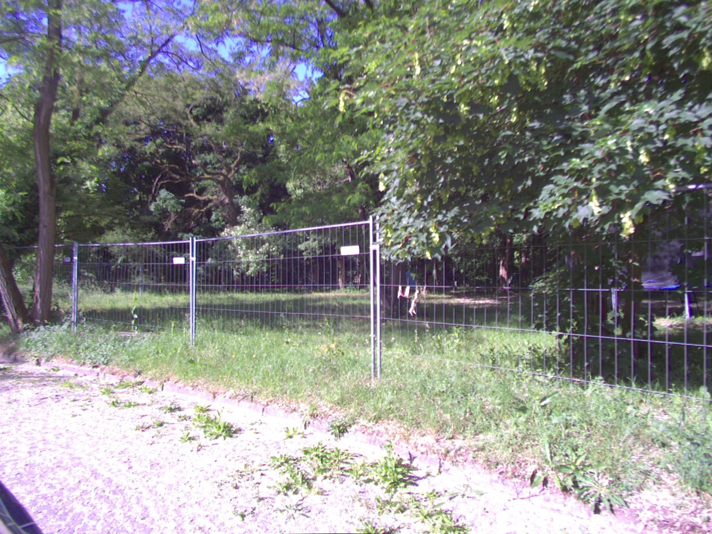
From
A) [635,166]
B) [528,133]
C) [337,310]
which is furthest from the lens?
[337,310]

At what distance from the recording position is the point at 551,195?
10.3 ft

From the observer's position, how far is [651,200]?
2.63 m

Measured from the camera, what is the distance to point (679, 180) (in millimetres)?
2796

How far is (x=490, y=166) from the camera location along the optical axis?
3501 mm

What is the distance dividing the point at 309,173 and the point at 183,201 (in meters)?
27.5

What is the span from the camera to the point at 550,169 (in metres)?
3.19

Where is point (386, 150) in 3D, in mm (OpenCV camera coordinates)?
(260, -950, 3743)

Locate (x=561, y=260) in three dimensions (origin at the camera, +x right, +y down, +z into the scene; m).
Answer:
(2.53, -0.07, 5.56)

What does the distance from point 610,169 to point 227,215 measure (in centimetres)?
3000

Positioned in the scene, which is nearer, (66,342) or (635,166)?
(635,166)

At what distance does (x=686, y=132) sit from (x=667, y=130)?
133 millimetres

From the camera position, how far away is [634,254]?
528 cm

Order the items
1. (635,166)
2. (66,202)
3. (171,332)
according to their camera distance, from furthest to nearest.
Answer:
(66,202), (171,332), (635,166)

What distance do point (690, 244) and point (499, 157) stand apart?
8.17 ft

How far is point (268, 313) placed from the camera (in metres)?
12.9

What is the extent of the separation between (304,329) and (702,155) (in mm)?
7812

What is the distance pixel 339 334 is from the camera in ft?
29.8

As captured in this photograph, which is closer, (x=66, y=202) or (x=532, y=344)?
(x=532, y=344)

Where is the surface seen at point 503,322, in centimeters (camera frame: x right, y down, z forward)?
(357, 131, 1085)

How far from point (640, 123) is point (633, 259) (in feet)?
8.81

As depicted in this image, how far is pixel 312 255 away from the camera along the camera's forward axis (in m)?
29.7
